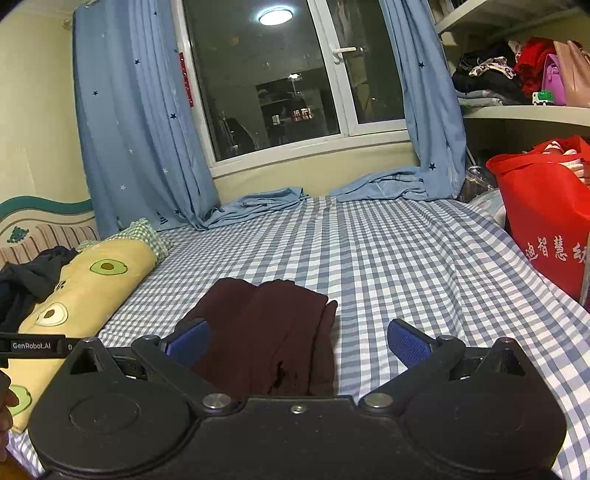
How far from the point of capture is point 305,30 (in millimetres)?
1227

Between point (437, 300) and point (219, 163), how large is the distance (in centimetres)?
143.9

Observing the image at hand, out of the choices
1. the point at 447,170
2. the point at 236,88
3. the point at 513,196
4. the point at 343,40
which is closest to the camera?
the point at 513,196

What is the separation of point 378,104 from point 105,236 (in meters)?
1.955

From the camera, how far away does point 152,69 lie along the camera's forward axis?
1067 millimetres

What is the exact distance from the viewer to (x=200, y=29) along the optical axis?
124.6cm

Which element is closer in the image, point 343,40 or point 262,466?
point 262,466

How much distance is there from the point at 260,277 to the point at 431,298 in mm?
467

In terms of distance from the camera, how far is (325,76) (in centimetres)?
135.3

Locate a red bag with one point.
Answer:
[546, 218]

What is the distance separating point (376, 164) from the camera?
1.404m

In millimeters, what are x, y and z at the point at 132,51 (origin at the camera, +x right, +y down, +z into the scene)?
(-953, -1179, 1045)

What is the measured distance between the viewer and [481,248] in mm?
630

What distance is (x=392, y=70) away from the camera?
48.85 inches

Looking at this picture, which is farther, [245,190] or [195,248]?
[245,190]

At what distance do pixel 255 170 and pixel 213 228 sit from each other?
40.2cm

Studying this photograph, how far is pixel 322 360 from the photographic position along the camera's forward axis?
1.273 feet

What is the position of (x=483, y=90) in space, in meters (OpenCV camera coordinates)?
(0.802, -0.709, 0.826)
